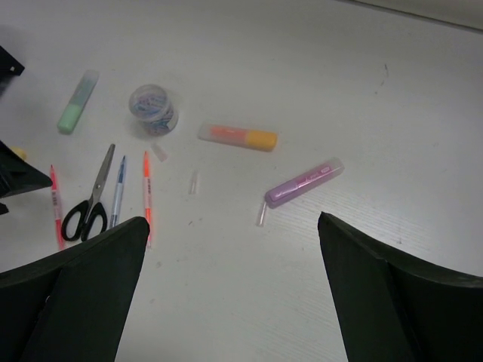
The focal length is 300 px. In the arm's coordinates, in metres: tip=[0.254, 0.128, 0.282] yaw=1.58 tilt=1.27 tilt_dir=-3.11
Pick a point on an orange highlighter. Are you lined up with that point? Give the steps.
Orange highlighter: pixel (250, 139)
Going straight down, the gripper lands at: (254, 273)
Error right in the picture ≈ 0.000 m
Error up in the picture ≈ 0.188 m
Picture right, in the arm's axes = (cos(yaw), sin(yaw)) = (cos(1.58), sin(1.58)) = (-0.009, 1.000)
Picture up, in the arm's axes = (-sin(yaw), cos(yaw)) = (-1.000, -0.009)
Move = error right × picture right + error up × picture up = 0.000 × (-0.009, 1.000) + 0.188 × (-1.000, -0.009) = (-0.188, -0.002) m
Target = tip + move = (0.254, 0.128) + (-0.188, -0.002) = (0.066, 0.126) m
Length of the move = √((-0.188)² + (-0.002)²) = 0.188 m
Lined up (within 0.02 m)? 0.188 ≥ 0.02, so no
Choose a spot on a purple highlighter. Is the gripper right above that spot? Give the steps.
Purple highlighter: pixel (330, 169)
Going straight down, the gripper lands at: (254, 273)
Error right in the picture ≈ 0.111 m
Error up in the picture ≈ 0.138 m
Picture right, in the arm's axes = (cos(yaw), sin(yaw)) = (cos(1.58), sin(1.58)) = (-0.009, 1.000)
Picture up, in the arm's axes = (-sin(yaw), cos(yaw)) = (-1.000, -0.009)
Move = error right × picture right + error up × picture up = 0.111 × (-0.009, 1.000) + 0.138 × (-1.000, -0.009) = (-0.139, 0.110) m
Target = tip + move = (0.254, 0.128) + (-0.139, 0.110) = (0.115, 0.238) m
Length of the move = √((-0.139)² + 0.110²) = 0.177 m
Lined up (within 0.02 m)? 0.177 ≥ 0.02, so no
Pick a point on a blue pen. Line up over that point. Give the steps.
Blue pen: pixel (119, 186)
Going straight down, the gripper lands at: (254, 273)
Error right in the picture ≈ -0.196 m
Error up in the picture ≈ 0.126 m
Picture right, in the arm's axes = (cos(yaw), sin(yaw)) = (cos(1.58), sin(1.58)) = (-0.009, 1.000)
Picture up, in the arm's axes = (-sin(yaw), cos(yaw)) = (-1.000, -0.009)
Move = error right × picture right + error up × picture up = -0.196 × (-0.009, 1.000) + 0.126 × (-1.000, -0.009) = (-0.124, -0.197) m
Target = tip + move = (0.254, 0.128) + (-0.124, -0.197) = (0.130, -0.069) m
Length of the move = √((-0.124)² + (-0.197)²) = 0.233 m
Lined up before the move (within 0.02 m)? 0.233 ≥ 0.02, so no
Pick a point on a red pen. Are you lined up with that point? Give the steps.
Red pen: pixel (56, 195)
Going straight down, the gripper lands at: (254, 273)
Error right in the picture ≈ -0.296 m
Error up in the picture ≈ 0.116 m
Picture right, in the arm's axes = (cos(yaw), sin(yaw)) = (cos(1.58), sin(1.58)) = (-0.009, 1.000)
Picture up, in the arm's axes = (-sin(yaw), cos(yaw)) = (-1.000, -0.009)
Move = error right × picture right + error up × picture up = -0.296 × (-0.009, 1.000) + 0.116 × (-1.000, -0.009) = (-0.113, -0.297) m
Target = tip + move = (0.254, 0.128) + (-0.113, -0.297) = (0.141, -0.169) m
Length of the move = √((-0.113)² + (-0.297)²) = 0.318 m
Lined up (within 0.02 m)? 0.318 ≥ 0.02, so no
